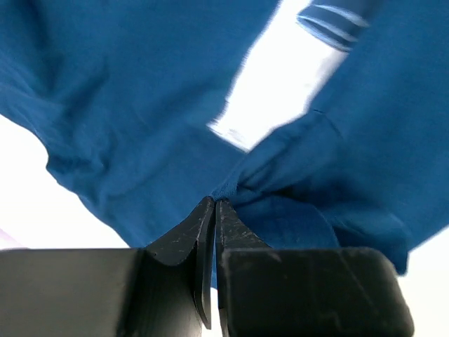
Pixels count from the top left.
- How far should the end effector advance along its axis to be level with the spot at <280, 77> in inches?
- 2.7 inches
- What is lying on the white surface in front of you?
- Crumpled dark blue cloth is lying on the white surface.
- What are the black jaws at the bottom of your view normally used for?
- Gripping objects
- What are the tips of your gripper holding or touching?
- Dark blue fabric
